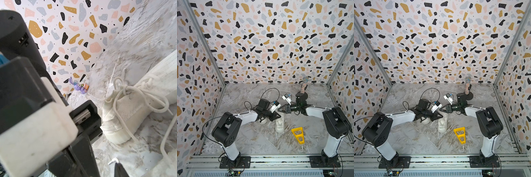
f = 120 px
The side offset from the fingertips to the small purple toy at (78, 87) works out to eight centimetres to the left.
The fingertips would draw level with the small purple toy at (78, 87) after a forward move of forty-two centimetres.
